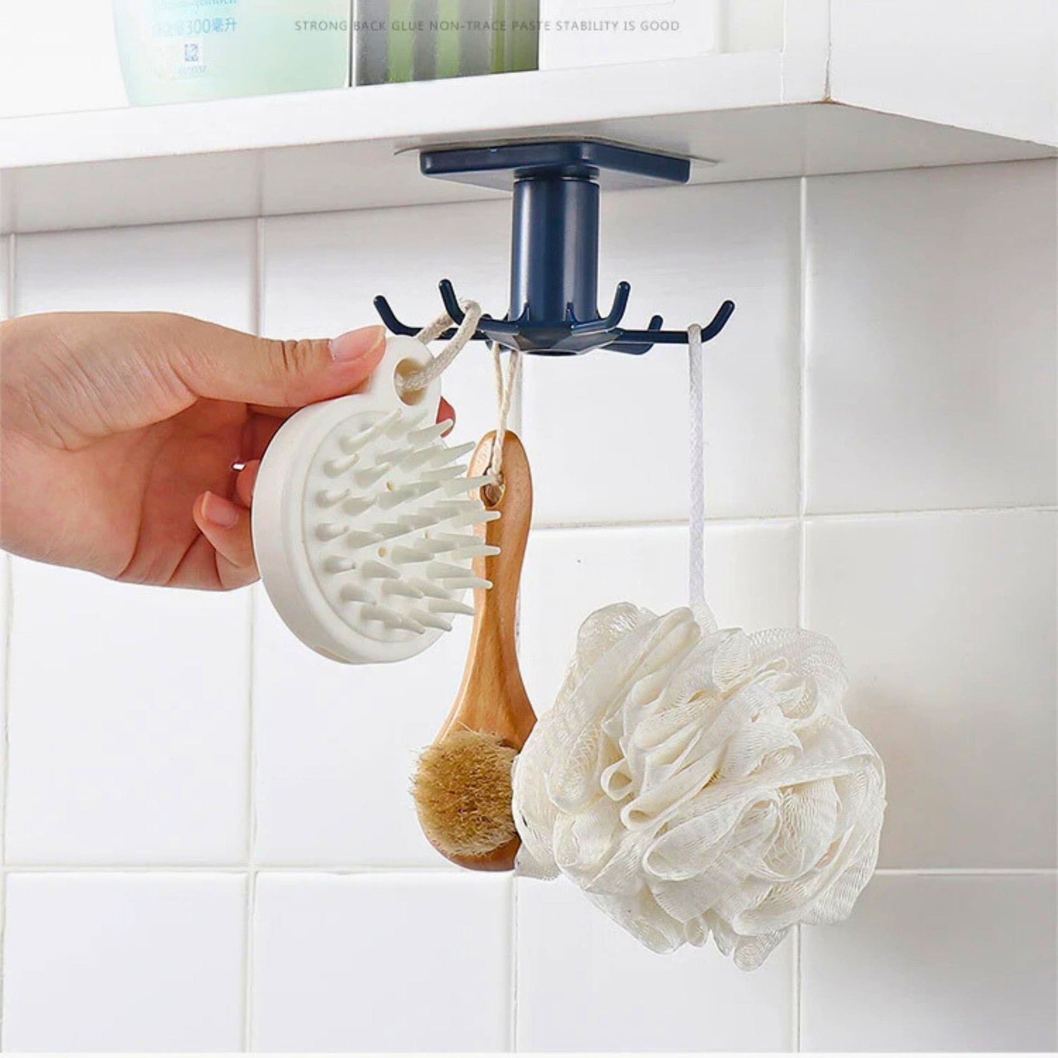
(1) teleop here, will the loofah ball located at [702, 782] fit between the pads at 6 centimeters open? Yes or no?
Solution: no
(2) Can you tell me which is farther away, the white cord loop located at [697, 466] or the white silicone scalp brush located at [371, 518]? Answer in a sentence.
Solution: I'd go with the white cord loop.
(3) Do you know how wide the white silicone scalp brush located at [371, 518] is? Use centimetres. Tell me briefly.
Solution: Around 7 centimeters across.
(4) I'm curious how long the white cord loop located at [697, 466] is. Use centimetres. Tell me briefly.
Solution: Probably 10 centimeters.
